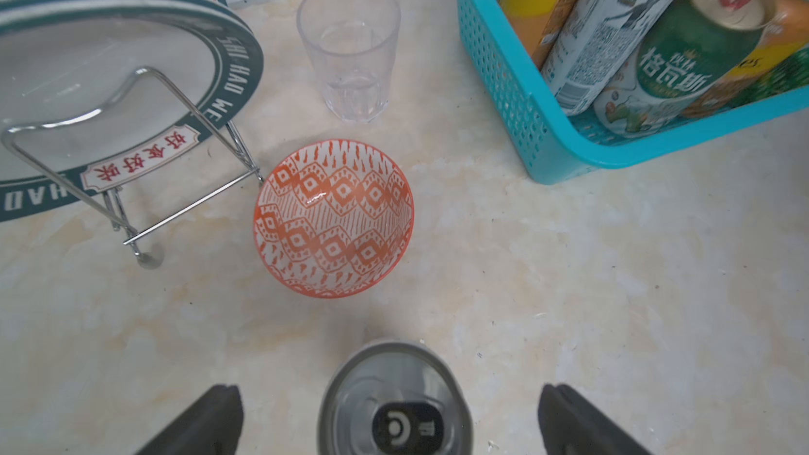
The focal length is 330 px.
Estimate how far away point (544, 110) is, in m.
0.204
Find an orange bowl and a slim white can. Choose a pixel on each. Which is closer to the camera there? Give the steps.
Orange bowl: pixel (333, 219), depth ≈ 27.7 cm
Slim white can: pixel (395, 404), depth ≈ 11.4 cm
Comparison: 11.4 < 27.7
Closer to the camera: slim white can
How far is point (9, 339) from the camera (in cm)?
25.4
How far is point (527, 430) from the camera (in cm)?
23.0
